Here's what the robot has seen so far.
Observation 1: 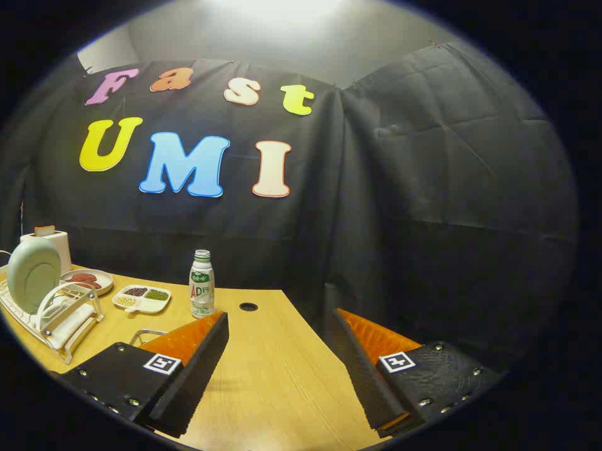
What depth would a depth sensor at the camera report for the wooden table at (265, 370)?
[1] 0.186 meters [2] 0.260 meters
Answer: [2] 0.260 meters
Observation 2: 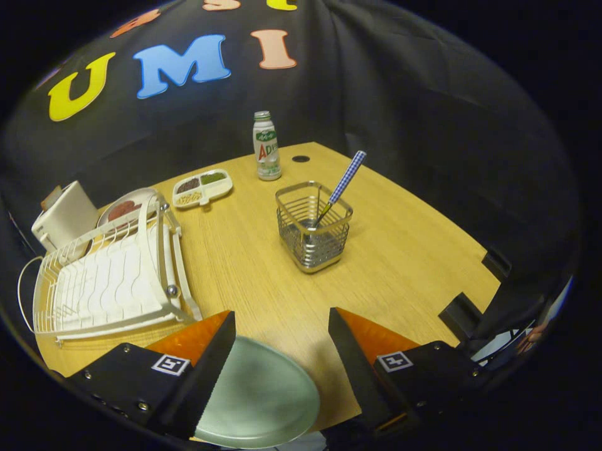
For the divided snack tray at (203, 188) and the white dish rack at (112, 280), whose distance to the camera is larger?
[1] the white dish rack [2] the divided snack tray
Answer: [2] the divided snack tray
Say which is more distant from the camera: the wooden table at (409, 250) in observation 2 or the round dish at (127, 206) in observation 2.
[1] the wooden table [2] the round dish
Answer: [2] the round dish
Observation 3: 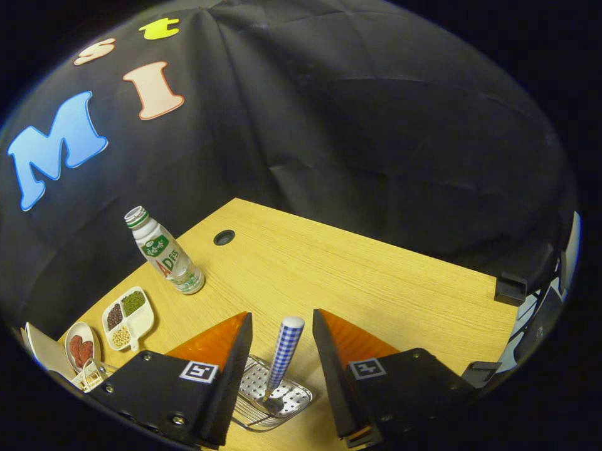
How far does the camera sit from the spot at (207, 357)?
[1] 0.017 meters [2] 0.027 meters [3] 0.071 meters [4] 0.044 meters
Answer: [3] 0.071 meters
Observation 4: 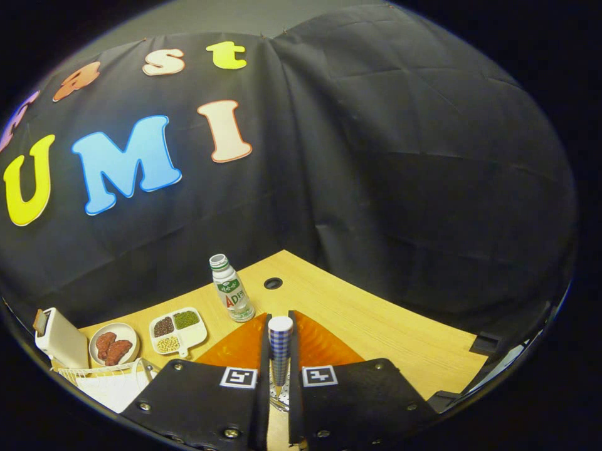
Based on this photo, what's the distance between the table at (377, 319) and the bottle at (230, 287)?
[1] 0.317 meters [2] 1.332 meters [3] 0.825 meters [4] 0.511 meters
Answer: [1] 0.317 meters
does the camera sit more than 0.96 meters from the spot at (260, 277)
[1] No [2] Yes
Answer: [1] No
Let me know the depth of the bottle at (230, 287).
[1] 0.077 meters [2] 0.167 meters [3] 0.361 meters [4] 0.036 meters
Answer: [3] 0.361 meters
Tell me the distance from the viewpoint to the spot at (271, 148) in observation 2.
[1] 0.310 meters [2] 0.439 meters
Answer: [2] 0.439 meters
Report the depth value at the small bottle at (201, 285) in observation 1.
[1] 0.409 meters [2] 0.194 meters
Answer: [1] 0.409 meters
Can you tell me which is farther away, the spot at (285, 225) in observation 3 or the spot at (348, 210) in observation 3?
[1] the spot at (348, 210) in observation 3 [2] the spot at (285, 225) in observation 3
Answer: [1] the spot at (348, 210) in observation 3
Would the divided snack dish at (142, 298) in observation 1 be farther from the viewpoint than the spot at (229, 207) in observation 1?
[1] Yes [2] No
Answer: [2] No
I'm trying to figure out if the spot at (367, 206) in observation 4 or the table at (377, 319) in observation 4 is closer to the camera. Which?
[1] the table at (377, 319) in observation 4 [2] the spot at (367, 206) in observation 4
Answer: [1] the table at (377, 319) in observation 4
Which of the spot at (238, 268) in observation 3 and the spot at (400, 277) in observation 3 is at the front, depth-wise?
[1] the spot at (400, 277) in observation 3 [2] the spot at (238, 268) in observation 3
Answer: [1] the spot at (400, 277) in observation 3
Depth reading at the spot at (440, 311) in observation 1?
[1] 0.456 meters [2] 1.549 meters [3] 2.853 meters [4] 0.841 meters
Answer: [1] 0.456 meters
